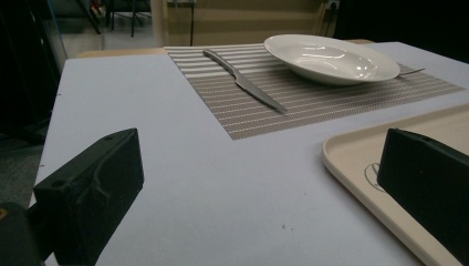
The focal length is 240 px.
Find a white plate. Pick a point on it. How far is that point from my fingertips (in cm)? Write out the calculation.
Where the fingertips would meet: at (255, 137), depth ~ 11.2 cm
White plate: at (333, 61), depth ~ 44.3 cm
Ahead = object depth - fingertip depth = 44.3 - 11.2 = 33.1 cm
Right of the fingertips ~ 17.3 cm
Down from the fingertips ~ -13.4 cm
Total distance = sqrt(ahead**2 + right**2 + down**2) = sqrt(33.1**2 + 17.3**2 + (-13.4)**2) = 39.7 cm
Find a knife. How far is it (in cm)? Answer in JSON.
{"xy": [243, 82], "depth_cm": 34.2}
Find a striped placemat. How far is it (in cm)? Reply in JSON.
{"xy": [316, 102], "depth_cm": 32.1}
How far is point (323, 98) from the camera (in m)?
0.333
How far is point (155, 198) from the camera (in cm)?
17.1
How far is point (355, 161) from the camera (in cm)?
22.2
